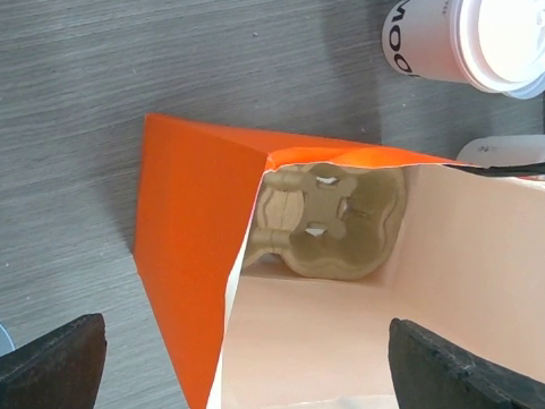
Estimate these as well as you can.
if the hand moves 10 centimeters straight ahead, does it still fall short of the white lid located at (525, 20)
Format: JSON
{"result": true}
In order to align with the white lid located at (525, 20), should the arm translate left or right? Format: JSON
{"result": "right"}
